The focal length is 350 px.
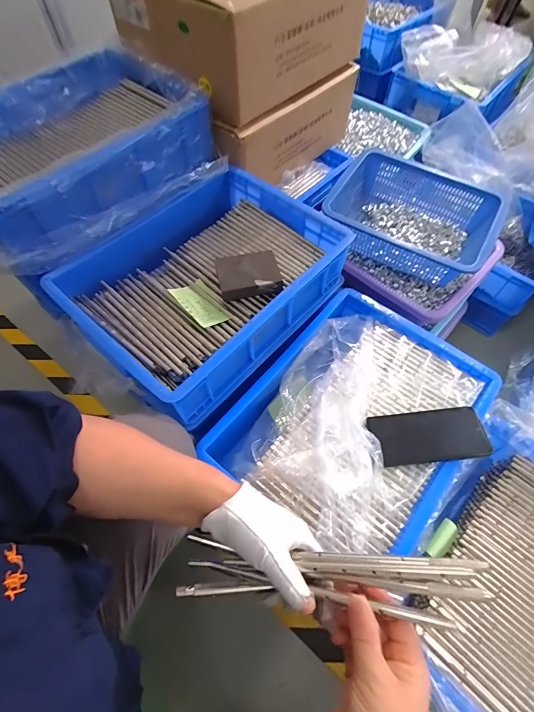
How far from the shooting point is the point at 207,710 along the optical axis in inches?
24.77

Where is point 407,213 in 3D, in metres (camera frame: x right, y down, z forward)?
(0.303, -0.308, 0.761)

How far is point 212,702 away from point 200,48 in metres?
1.121

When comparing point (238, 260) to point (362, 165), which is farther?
point (362, 165)

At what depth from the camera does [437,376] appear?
0.580 metres

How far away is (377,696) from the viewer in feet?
0.784

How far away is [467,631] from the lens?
508mm

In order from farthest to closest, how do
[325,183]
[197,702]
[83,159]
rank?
[325,183] > [197,702] > [83,159]

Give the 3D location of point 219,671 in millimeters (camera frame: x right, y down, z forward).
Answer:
(-90, 596, 664)

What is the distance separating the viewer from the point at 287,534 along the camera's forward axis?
0.312 meters

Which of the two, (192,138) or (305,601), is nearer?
(305,601)

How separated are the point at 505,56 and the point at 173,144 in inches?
43.16

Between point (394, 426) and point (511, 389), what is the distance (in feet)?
1.579

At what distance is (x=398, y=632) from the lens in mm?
278

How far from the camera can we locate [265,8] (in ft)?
1.685

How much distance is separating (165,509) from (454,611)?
1.569 ft

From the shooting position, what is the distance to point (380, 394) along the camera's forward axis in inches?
22.30

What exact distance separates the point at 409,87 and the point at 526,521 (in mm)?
1198

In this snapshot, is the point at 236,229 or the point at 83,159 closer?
the point at 83,159

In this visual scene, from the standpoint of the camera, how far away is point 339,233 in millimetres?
589

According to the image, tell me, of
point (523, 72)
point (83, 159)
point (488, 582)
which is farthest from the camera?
point (523, 72)

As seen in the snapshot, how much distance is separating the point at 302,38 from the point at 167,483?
73.7 centimetres

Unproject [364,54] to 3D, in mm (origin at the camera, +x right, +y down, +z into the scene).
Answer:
(293, -906, 1059)
